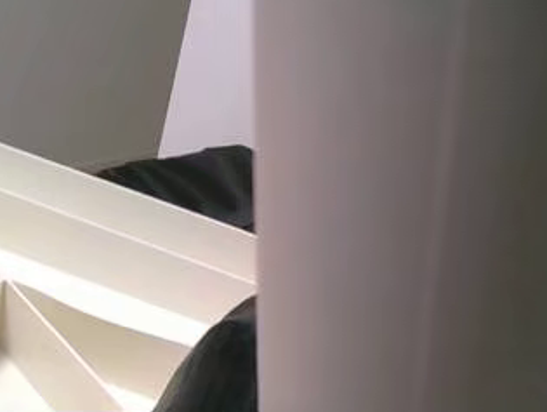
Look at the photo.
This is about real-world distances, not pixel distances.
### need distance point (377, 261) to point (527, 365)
approximately 1.3 cm

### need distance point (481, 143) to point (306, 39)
approximately 1.5 cm

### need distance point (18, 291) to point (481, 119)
approximately 33.0 cm

